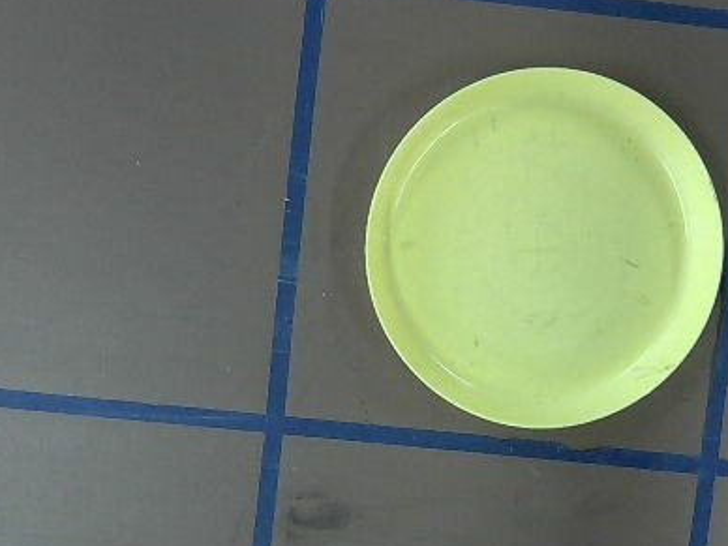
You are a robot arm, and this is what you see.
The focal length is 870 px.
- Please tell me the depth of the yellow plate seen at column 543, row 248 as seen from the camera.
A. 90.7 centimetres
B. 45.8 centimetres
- B
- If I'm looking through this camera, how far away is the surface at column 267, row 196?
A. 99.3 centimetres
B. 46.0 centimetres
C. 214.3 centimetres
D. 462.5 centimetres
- B
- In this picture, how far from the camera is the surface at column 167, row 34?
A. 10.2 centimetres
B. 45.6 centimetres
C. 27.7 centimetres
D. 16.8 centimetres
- B
